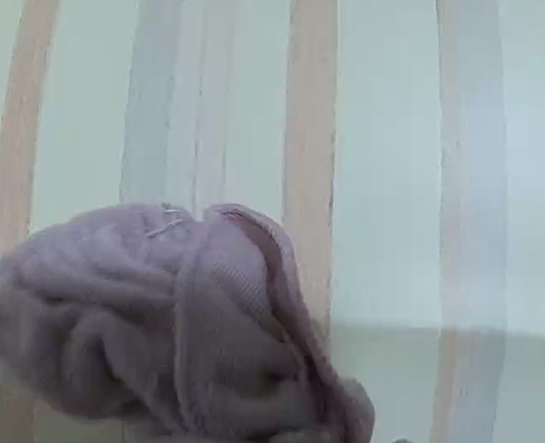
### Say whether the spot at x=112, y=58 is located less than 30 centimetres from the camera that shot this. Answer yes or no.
yes

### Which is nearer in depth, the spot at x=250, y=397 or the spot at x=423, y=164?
the spot at x=250, y=397

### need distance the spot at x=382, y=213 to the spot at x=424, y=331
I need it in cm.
approximately 3.3 centimetres

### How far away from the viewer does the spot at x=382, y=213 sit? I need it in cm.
approximately 13.5 centimetres

